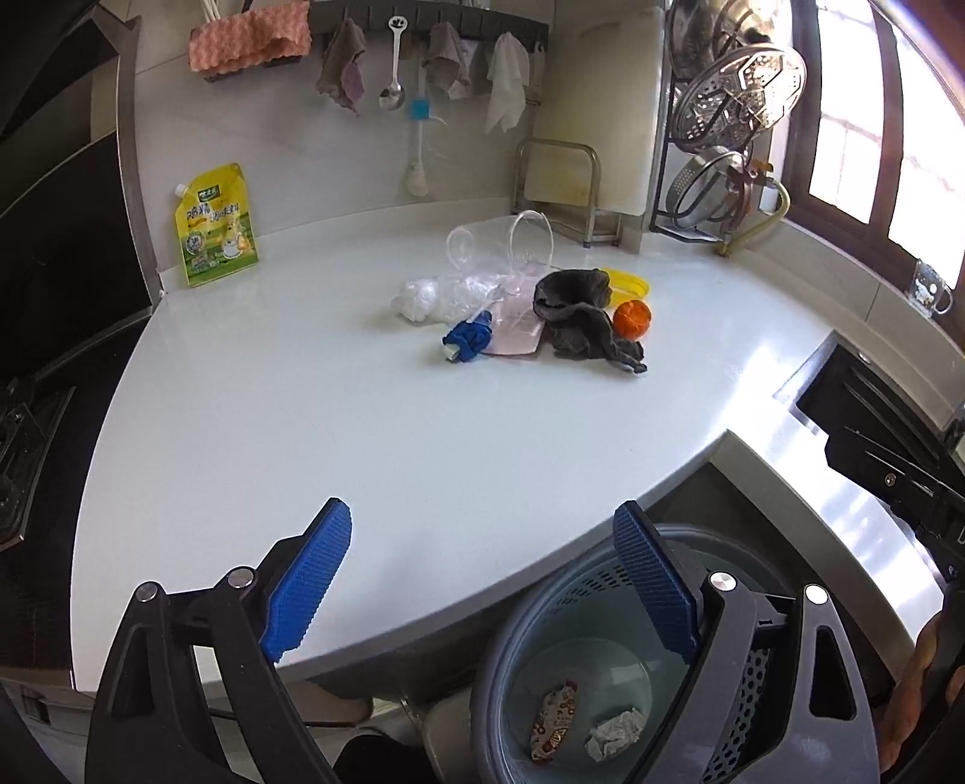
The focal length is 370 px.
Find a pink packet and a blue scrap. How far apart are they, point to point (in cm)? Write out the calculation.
Pink packet: pixel (516, 323), depth ≈ 29.2 cm
Blue scrap: pixel (468, 341), depth ≈ 27.3 cm
Gap in the image plane ≈ 4.2 cm
Depth gap = 29.2 − 27.3 = 1.9 cm
Straight-line distance = √(gap in the image plane² + depth gap²) = √(4.2² + 1.9²) = 4.6 cm
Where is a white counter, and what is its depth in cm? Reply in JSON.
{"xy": [362, 435], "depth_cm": 22.3}
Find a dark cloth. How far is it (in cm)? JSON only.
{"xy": [579, 314], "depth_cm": 28.1}
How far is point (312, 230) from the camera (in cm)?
51.4
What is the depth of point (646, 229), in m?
0.54
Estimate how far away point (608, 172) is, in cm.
45.0
